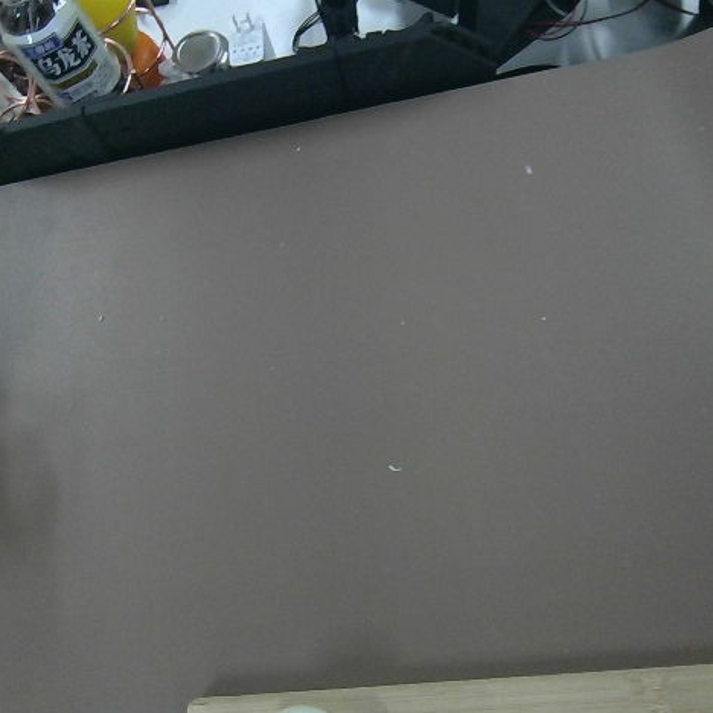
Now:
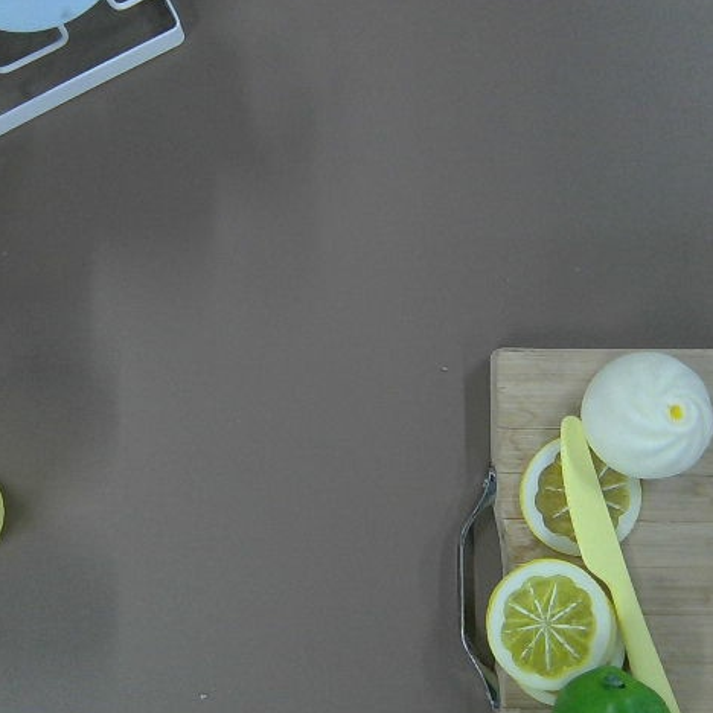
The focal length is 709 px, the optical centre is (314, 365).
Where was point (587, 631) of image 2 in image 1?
out of view
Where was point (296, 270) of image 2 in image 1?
[39, 633]
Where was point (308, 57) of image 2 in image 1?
[54, 444]
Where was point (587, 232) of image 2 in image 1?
[278, 574]
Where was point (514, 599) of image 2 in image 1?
out of view
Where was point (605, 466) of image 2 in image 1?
out of view
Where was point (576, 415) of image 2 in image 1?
out of view
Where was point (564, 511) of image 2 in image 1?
out of view
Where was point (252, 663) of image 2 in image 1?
out of view
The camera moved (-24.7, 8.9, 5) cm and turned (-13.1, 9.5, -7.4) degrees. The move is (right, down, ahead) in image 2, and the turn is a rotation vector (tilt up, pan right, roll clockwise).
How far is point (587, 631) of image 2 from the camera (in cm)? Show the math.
In image 1: out of view, so can't triangulate
Depth by eye ≈ 32.4 cm
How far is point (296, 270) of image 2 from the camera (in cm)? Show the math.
In image 1: (39, 633)
Lens distortion: small
Corrected for the turn = (39, 633) rotated by (13.1, -9.5, 7.4) degrees = (-111, 429)
Disparity in x = -111 - 296 = -407 px
Pixels from centre = -111 - 314 = -425 px
Depth = (focal length * move right - pixels from centre * move ahead) / disparity = (709 * (-24.7) - (-425) * 5) / (-407) = (-17512.3 - (-2125)) / (-407) = -15387.3 / (-407) = 37.8 cm
